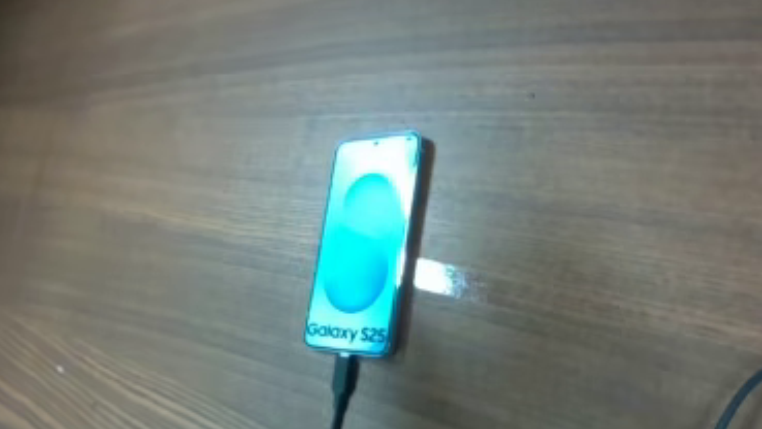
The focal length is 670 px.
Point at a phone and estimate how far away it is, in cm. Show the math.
Location: (370, 211)
Edges: (347, 351), (383, 134)
Apparent size = √((383 − 347)² + (351 − 134)²) = 220 px
Real size ≈ 14.4 cm
Distance from the camera = focal length × real size ÷ apparent size = 670 × 14.4 ÷ 220 = 43.9 cm
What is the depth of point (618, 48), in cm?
36.7
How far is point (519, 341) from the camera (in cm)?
36.9
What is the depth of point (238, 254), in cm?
50.9
